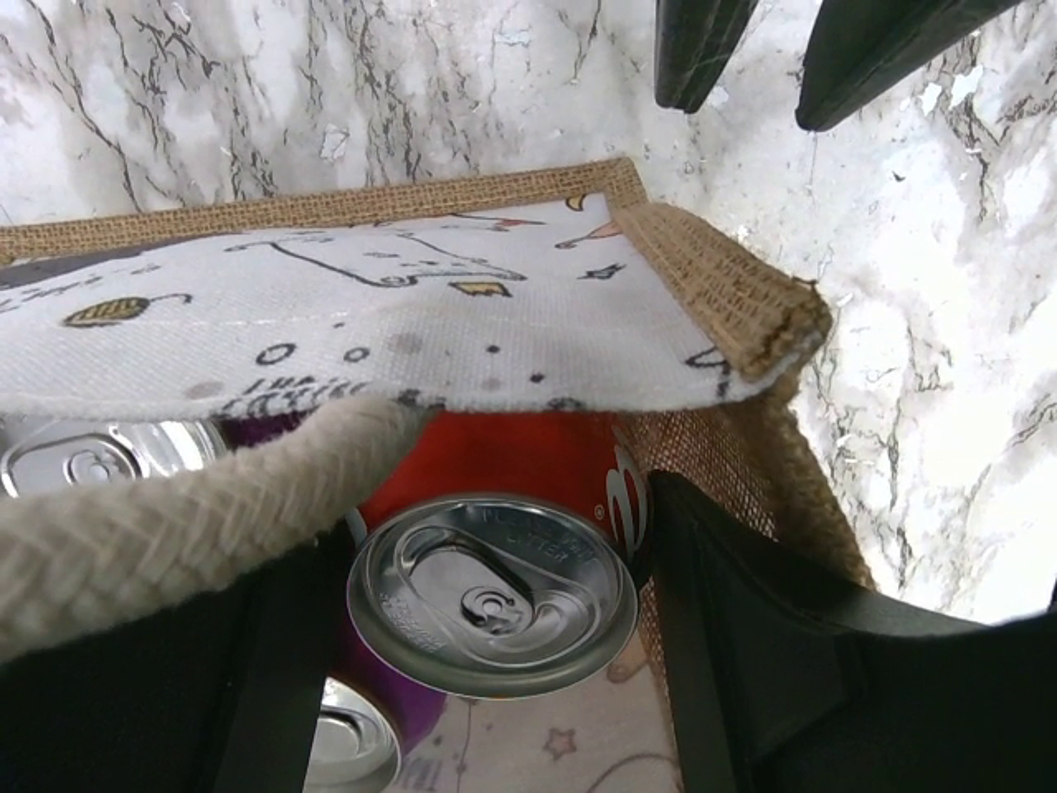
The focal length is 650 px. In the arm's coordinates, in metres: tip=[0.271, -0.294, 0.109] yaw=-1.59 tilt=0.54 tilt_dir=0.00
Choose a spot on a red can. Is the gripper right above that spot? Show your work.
Red can: pixel (492, 587)
Where the gripper would land: (503, 485)
Offset right in the picture ≈ 0.000 m
Offset up in the picture ≈ -0.002 m
Picture right, in the arm's axes = (cos(yaw), sin(yaw)) = (cos(-1.59), sin(-1.59)) = (-0.019, -1.000)
Picture up, in the arm's axes = (-sin(yaw), cos(yaw)) = (1.000, -0.019)
Move = offset right · picture right + offset up · picture up = 0.000 · (-0.019, -1.000) + (-0.002) · (1.000, -0.019) = (-0.002, 0.000) m
Goal = tip + move = (0.271, -0.294) + (-0.002, 0.000) = (0.269, -0.294) m
Distance to move = √((-0.002)² + 0.000²) = 0.002 m
Lined up (within 0.02 m)? 0.002 < 0.02, so yes
